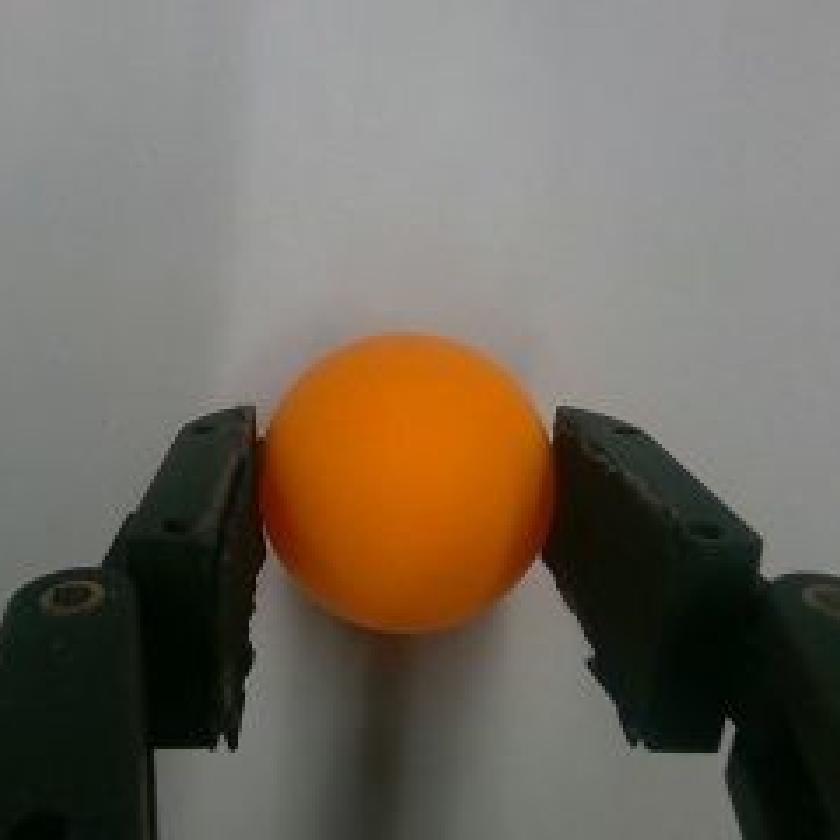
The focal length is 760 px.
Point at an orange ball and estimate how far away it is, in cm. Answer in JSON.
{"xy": [407, 467], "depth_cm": 7.8}
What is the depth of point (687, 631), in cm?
6.8
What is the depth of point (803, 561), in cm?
12.6
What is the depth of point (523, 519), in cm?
8.2
